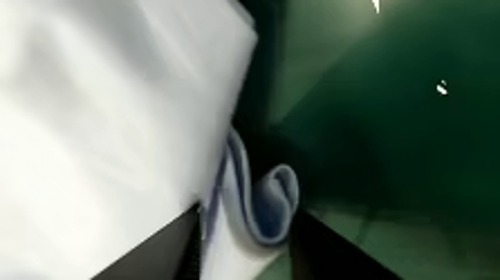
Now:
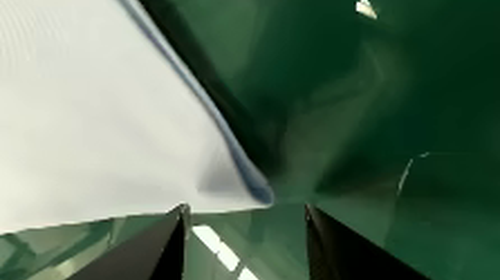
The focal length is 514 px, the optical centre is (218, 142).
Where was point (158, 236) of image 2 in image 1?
on the gripper
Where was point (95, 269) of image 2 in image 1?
on the gripper
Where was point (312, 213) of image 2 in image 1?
on the gripper
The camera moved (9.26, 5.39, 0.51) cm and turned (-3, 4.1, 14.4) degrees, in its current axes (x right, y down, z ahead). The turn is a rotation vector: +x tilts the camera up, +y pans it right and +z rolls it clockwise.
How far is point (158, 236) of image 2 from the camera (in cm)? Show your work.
Match in image 1: it moves with the camera, so can't triangulate
Depth by eye ≈ 14.0 cm
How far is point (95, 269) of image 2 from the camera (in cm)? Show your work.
Match in image 1: it moves with the camera, so can't triangulate
Depth by eye ≈ 11.8 cm
